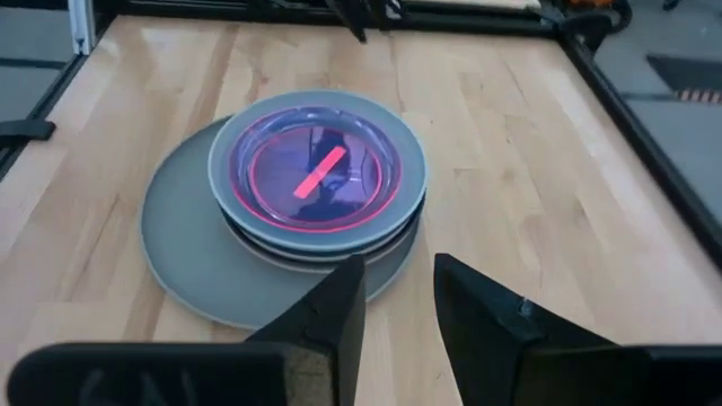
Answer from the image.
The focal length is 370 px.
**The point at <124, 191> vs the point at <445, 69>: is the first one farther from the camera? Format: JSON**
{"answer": false}

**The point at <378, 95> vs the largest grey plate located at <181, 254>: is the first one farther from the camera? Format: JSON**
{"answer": true}

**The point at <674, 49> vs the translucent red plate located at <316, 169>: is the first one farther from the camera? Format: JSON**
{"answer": true}

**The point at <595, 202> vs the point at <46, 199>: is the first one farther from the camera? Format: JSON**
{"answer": true}

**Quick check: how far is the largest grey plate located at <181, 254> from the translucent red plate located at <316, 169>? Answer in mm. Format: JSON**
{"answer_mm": 137}

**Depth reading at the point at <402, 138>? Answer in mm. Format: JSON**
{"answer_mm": 352}

